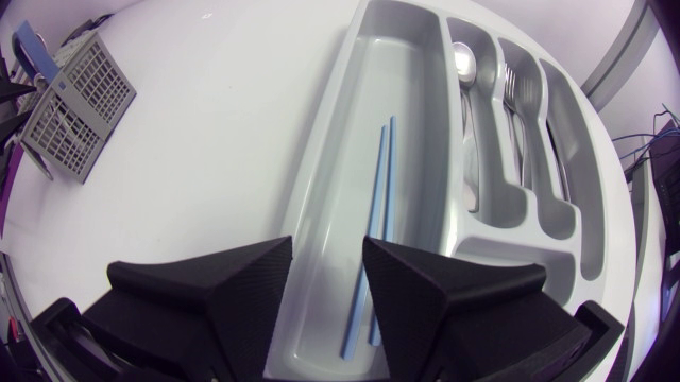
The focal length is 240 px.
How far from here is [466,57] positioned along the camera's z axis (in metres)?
0.213

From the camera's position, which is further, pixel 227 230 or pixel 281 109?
pixel 281 109

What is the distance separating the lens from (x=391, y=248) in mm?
98

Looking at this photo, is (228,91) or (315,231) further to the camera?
(228,91)

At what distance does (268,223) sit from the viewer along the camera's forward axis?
166mm

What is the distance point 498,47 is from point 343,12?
0.713 feet

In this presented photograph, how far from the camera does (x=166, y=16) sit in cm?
33.9

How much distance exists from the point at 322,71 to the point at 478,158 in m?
0.172

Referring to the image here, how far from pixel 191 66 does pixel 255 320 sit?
297 mm

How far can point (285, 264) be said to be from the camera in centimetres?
11.4

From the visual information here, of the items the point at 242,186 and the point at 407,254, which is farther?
the point at 242,186

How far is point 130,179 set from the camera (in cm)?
18.0

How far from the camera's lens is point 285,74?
0.747ft

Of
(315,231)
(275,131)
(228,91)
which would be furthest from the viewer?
(228,91)

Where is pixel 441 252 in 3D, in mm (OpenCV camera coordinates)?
(59, 39, 114)

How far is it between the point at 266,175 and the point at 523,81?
301mm

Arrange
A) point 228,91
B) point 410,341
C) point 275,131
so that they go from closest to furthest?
point 410,341, point 275,131, point 228,91

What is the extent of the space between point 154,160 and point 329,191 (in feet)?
0.565

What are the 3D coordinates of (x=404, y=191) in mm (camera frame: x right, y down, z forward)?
(54, 9, 172)

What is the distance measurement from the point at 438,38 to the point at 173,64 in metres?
0.323

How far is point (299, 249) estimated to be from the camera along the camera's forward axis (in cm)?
12.4

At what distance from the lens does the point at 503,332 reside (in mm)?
36

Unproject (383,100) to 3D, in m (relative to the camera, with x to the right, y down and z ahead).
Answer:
(0.048, -0.072, 0.208)
